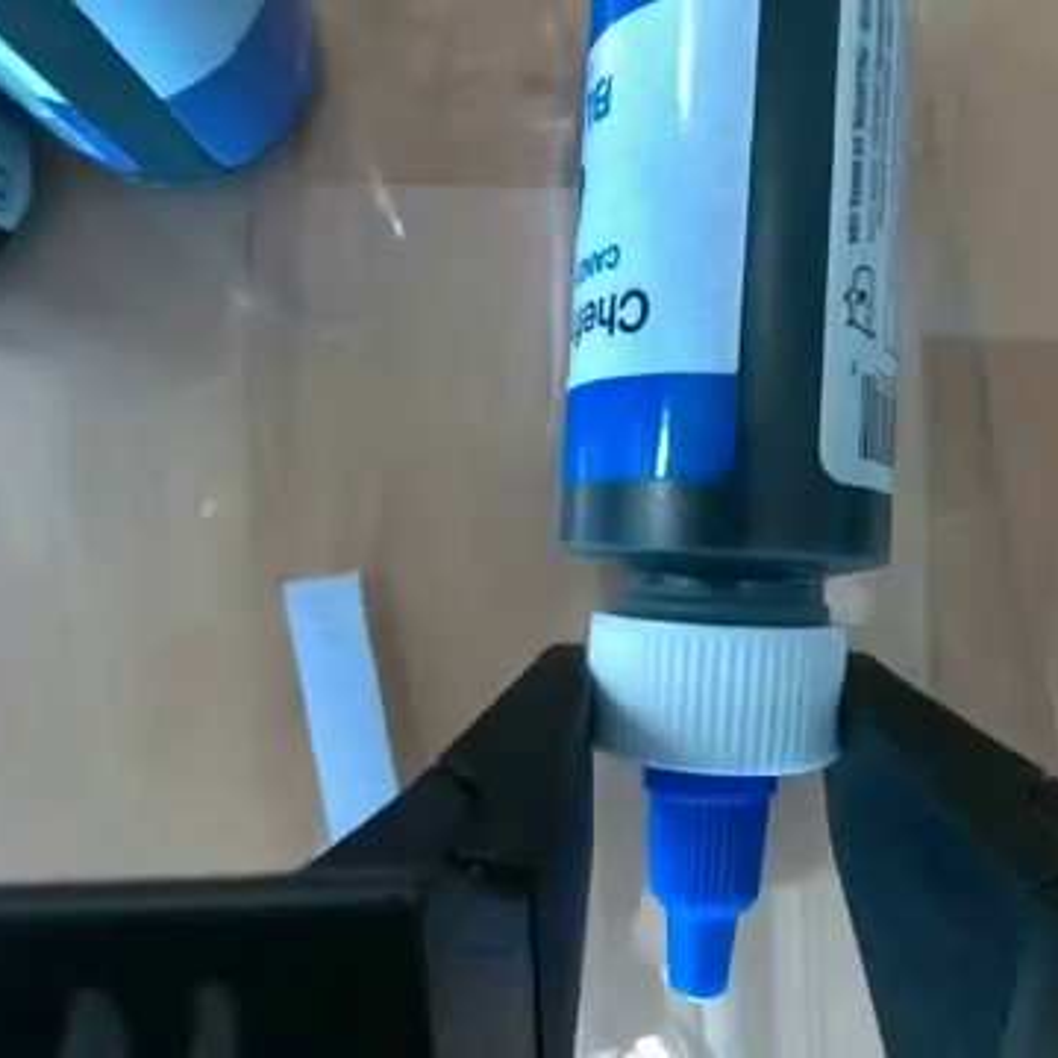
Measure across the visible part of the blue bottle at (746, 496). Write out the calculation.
Physical size ≈ 3.1 cm
Endpoints: (566, 489), (889, 503)
Size in the image = √((889 - 566)² + (503 - 489)²) = 323 px
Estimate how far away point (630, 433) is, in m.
0.086
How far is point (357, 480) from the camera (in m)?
0.119
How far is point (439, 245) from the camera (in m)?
0.121
